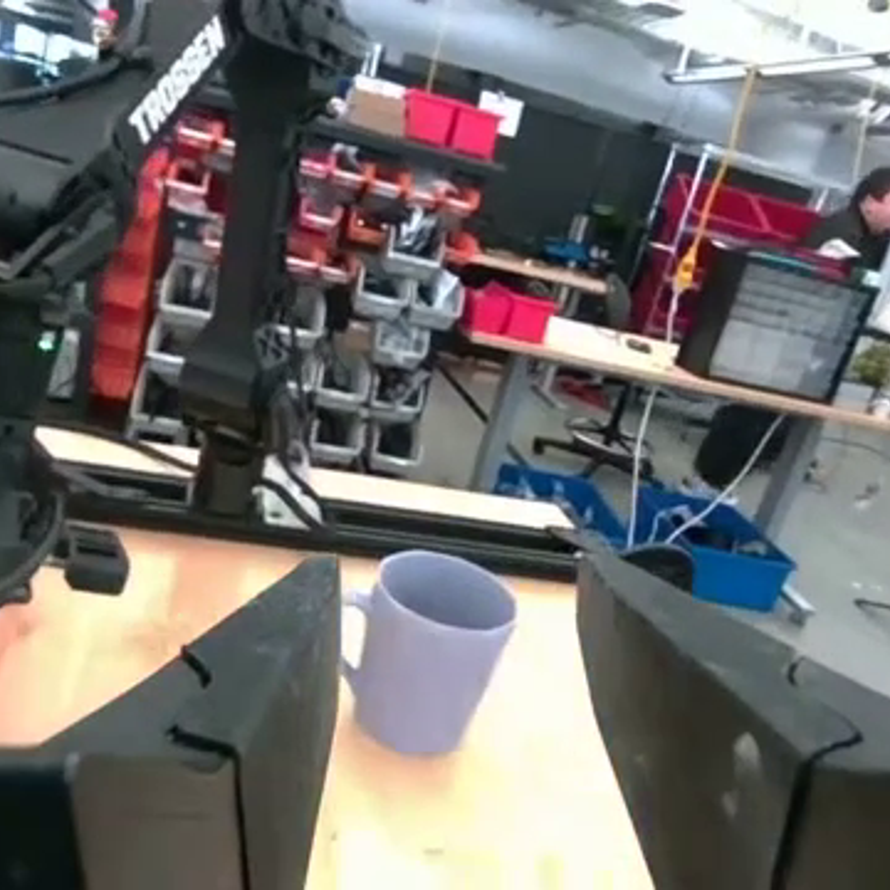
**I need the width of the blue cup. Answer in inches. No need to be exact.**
Around 3 inches

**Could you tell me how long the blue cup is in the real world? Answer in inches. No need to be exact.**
Around 5 inches

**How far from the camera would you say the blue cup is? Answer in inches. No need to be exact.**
Around 20 inches

